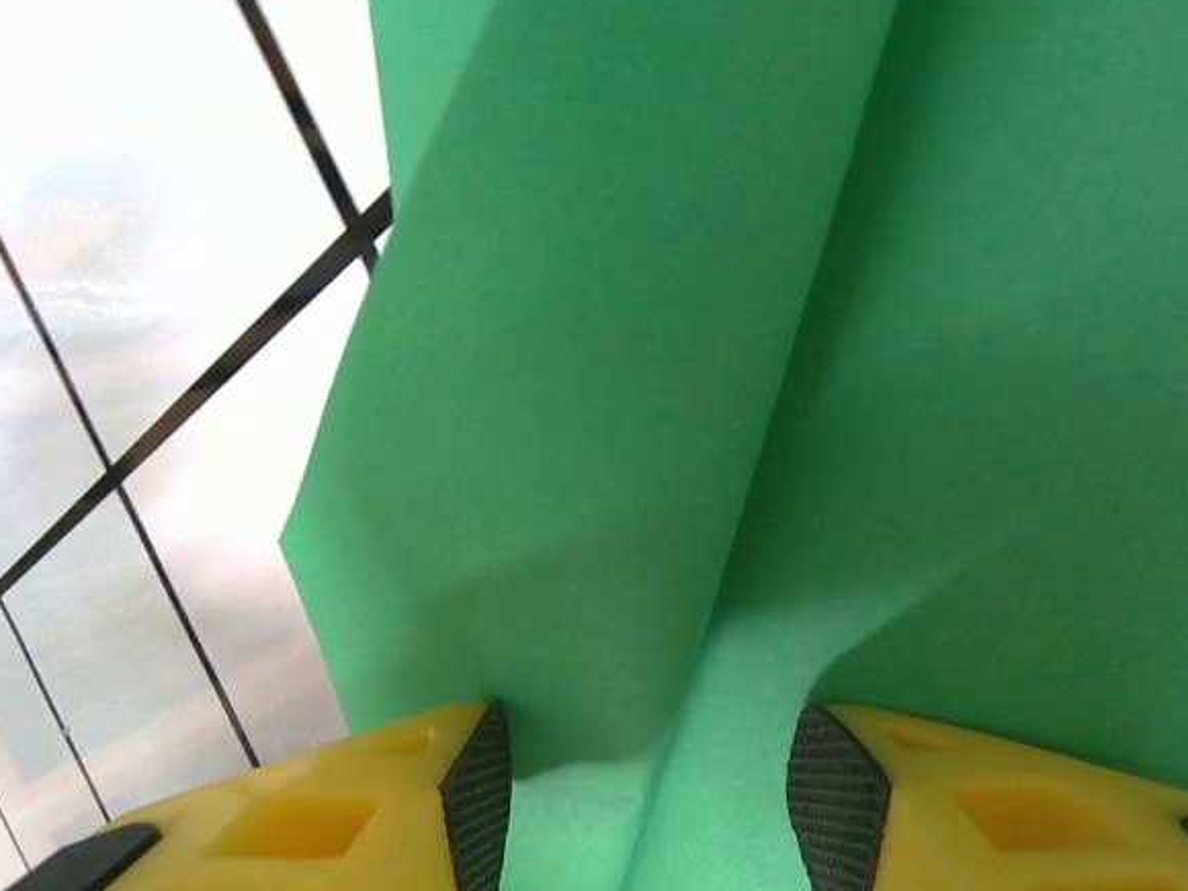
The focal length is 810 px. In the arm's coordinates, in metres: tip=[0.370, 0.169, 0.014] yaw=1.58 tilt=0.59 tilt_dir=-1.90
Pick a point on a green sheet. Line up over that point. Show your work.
Green sheet: pixel (732, 412)
Spot straight below the gripper: (689, 713)
Gap right in the image ≈ 0.006 m
Gap up in the image ≈ 0.038 m
Image right, in the arm's axes = (cos(yaw), sin(yaw)) = (cos(1.58), sin(1.58)) = (-0.009, 1.000)
Image up, in the arm's axes = (-sin(yaw), cos(yaw)) = (-1.000, -0.009)
Move = gap right * image right + gap up * image up = 0.006 * (-0.009, 1.000) + 0.038 * (-1.000, -0.009) = (-0.038, 0.006) m
Goal = tip + move = (0.370, 0.169) + (-0.038, 0.006) = (0.332, 0.175) m
Length of the move = sqrt((-0.038)^2 + 0.006^2) = 0.038 m
Lined up before moving (within 0.02 m)? 0.038 >= 0.02, so no
